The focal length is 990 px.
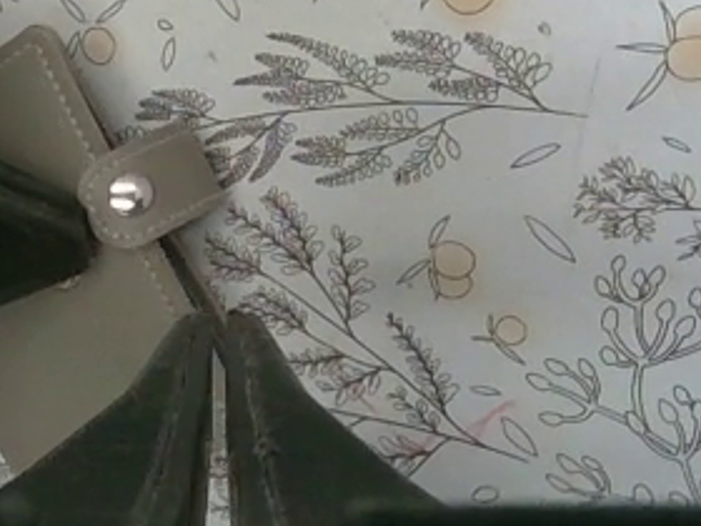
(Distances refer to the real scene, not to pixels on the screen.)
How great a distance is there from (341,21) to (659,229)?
3.22 inches

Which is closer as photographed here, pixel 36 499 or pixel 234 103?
pixel 36 499

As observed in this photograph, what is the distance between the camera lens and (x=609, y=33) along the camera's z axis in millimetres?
209

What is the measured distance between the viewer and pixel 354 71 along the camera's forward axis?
222 millimetres

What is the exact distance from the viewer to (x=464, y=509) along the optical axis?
1.40 inches

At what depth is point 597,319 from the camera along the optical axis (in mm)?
225

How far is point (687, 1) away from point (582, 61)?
0.023m

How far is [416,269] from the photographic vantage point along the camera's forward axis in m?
0.231

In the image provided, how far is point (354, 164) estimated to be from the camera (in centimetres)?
22.8

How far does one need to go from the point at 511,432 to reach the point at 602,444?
0.020 m

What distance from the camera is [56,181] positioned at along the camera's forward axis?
0.704 ft

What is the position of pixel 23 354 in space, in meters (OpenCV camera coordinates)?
(-0.082, 0.023, 0.241)

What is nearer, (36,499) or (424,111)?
(36,499)

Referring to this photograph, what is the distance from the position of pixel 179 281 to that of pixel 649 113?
108 mm

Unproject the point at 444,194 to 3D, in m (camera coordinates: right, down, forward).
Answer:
(0.021, -0.016, 0.225)

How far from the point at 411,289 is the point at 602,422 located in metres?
0.051

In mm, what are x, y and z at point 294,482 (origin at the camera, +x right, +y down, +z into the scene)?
(-5, 19, 86)

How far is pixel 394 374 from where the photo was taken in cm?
24.0

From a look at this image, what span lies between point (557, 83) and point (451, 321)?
5.9cm

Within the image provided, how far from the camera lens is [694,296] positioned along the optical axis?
0.219 metres
